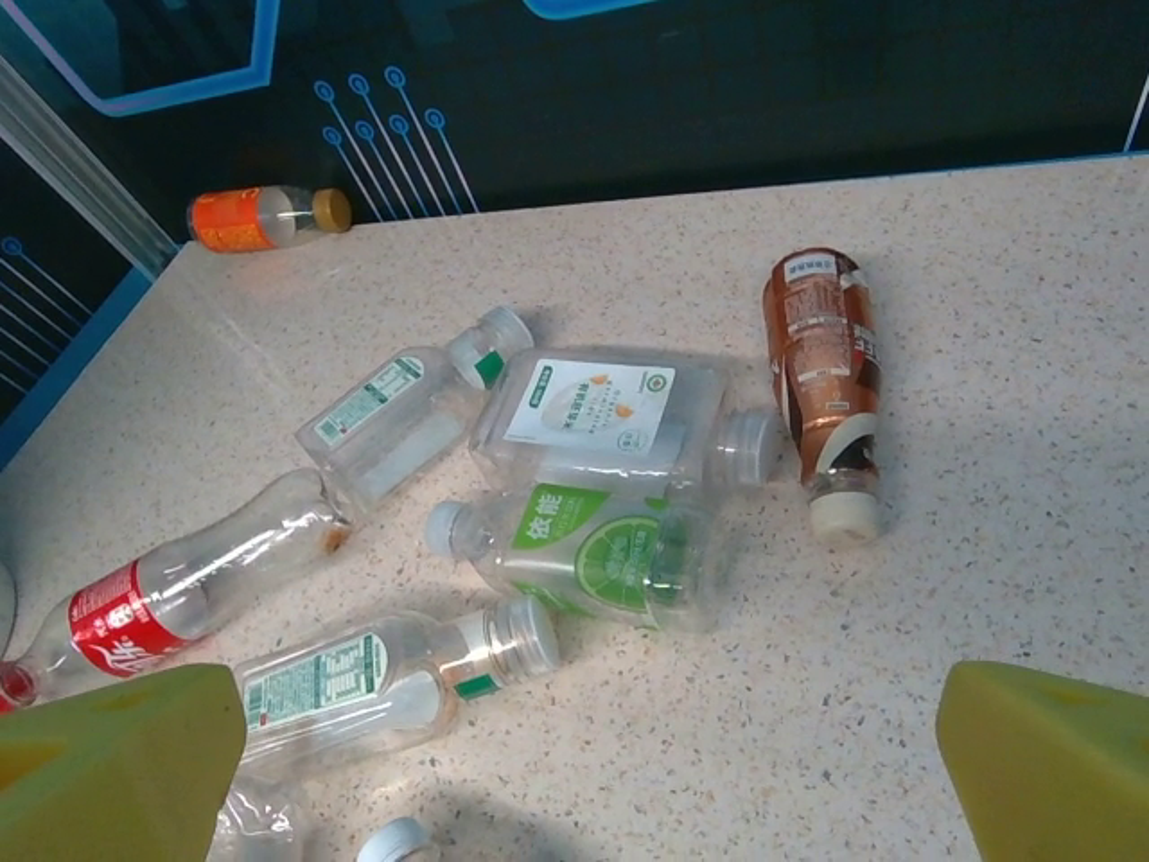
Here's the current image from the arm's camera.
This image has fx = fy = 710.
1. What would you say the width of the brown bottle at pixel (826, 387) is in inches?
2.1
